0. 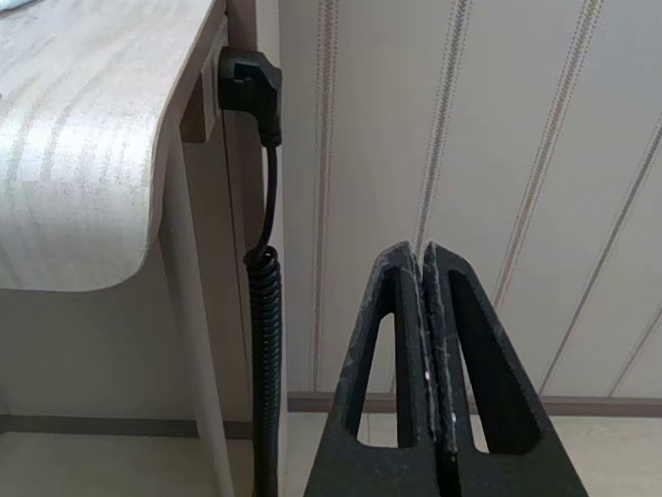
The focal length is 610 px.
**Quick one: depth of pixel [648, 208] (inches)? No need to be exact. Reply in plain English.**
Estimated at 28 inches.

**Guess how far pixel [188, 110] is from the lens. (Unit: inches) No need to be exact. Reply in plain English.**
Somewhere near 13 inches.

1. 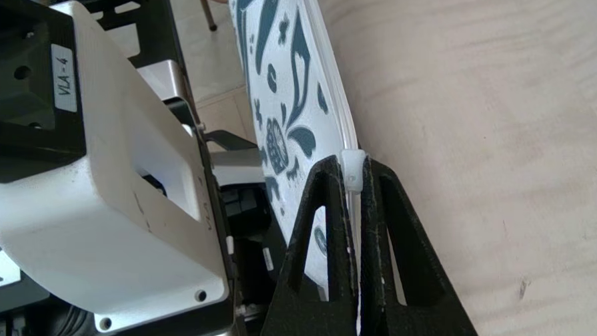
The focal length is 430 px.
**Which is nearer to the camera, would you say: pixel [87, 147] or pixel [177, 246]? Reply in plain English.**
Pixel [87, 147] is closest.

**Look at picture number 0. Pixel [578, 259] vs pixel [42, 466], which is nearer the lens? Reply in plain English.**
Pretty sure it's pixel [578, 259].

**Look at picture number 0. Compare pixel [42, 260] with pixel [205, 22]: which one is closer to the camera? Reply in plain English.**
Pixel [42, 260] is in front.

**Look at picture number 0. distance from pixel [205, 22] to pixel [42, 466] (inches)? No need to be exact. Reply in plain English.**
Approximately 34 inches.

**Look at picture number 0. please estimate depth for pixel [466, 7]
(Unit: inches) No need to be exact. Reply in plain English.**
Looks like 22 inches.

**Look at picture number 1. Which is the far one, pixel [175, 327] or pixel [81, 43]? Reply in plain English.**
That's pixel [175, 327].

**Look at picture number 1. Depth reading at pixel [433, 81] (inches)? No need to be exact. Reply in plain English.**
Estimated at 11 inches.

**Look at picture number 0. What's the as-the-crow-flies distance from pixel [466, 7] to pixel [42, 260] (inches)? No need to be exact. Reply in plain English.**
Estimated: 17 inches.

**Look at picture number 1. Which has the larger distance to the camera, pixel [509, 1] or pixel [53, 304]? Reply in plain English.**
Pixel [53, 304] is deeper.

